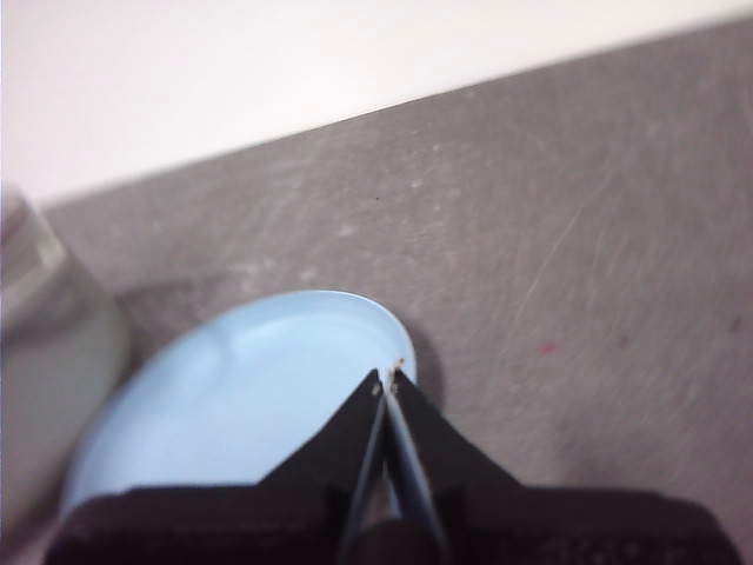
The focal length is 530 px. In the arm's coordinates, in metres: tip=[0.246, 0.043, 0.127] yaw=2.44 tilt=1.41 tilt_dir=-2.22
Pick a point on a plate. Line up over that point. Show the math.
Plate: at (237, 401)
Spot straight below the gripper: below the image
Error right in the image ~ -0.134 m
Error up in the image ~ 0.146 m
Image right, in the arm's axes = (cos(yaw), sin(yaw)) = (cos(2.44), sin(2.44)) = (-0.764, 0.645)
Image up, in the arm's axes = (-sin(yaw), cos(yaw)) = (-0.645, -0.764)
Move = error right * image right + error up * image up = -0.134 * (-0.764, 0.645) + 0.146 * (-0.645, -0.764) = (0.008, -0.198) m
Goal = tip + move = (0.246, 0.043) + (0.008, -0.198) = (0.254, -0.155) m
Distance to move = sqrt(0.008**2 + (-0.198)**2) = 0.198 m
Lined up before moving (within 0.02 m)? 0.198 >= 0.02, so no
